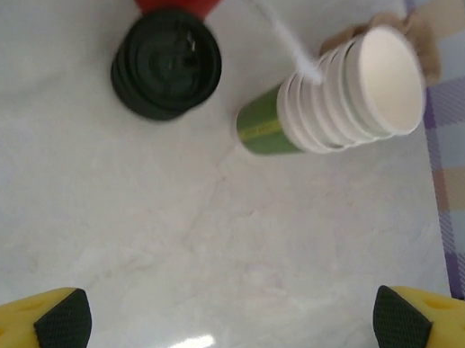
The black lid at (166,66) lies at roughly 32.2 centimetres from the camera.
The real width of the black lid at (166,66) is roughly 10.3 centimetres.
